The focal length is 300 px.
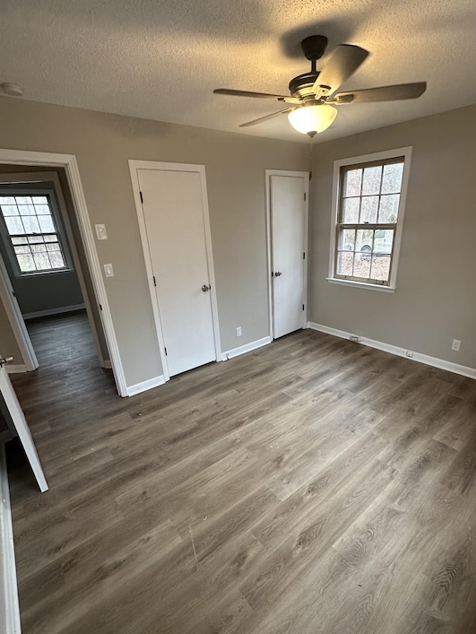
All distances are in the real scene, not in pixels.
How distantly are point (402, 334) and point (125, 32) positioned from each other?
339 cm

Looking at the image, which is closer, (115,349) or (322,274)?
(115,349)

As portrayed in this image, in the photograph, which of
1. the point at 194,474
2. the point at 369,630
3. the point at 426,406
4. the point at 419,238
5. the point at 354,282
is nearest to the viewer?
the point at 369,630

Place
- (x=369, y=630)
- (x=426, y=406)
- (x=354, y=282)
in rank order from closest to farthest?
(x=369, y=630), (x=426, y=406), (x=354, y=282)

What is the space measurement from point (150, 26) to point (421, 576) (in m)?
2.84

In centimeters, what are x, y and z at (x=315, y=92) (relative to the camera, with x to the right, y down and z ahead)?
(40, -113, 157)

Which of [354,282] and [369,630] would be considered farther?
[354,282]

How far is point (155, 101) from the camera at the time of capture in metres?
2.31

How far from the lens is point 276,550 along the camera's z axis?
4.80 ft

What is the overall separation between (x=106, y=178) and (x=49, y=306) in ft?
14.8

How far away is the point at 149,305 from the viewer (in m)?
2.98

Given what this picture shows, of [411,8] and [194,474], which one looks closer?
[411,8]

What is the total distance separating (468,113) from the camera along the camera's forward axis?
2.52 meters

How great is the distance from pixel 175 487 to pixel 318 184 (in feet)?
12.1

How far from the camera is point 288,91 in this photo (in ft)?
7.45

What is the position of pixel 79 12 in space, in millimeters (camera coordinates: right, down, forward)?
(-653, -1259, 1370)

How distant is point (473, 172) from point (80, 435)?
404cm

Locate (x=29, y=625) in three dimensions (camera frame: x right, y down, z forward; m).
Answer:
(-0.90, 1.34, 1.27)

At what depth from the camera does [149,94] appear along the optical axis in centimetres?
218

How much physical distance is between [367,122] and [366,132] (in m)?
0.36

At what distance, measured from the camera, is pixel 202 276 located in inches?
128

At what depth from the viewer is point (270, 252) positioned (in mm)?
3721

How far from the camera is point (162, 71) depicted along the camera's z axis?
73.8 inches
